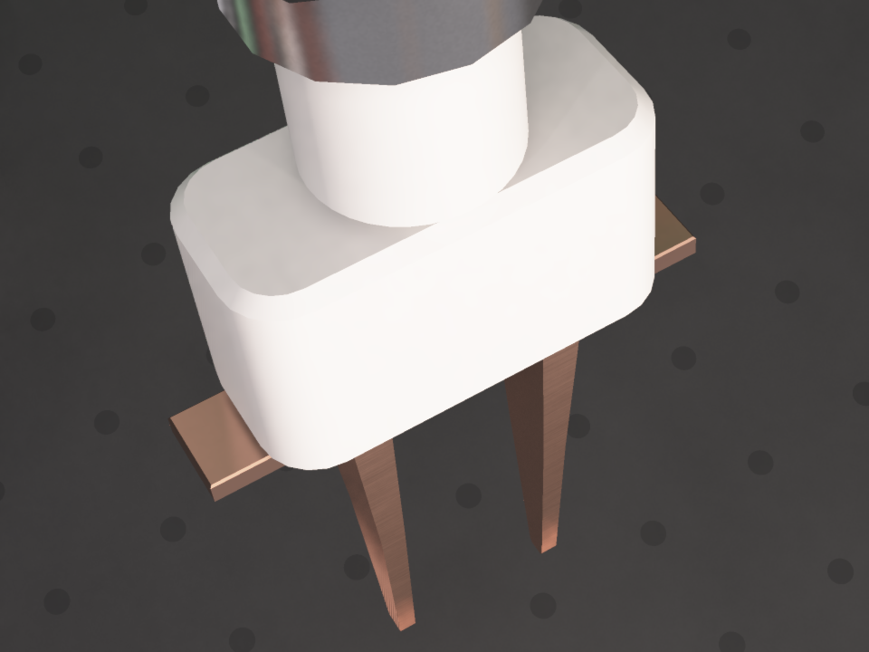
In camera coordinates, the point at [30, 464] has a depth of 69.1 cm.
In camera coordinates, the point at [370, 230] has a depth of 36.2 cm.
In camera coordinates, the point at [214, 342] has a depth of 39.1 cm.
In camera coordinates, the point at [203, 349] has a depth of 70.5 cm.
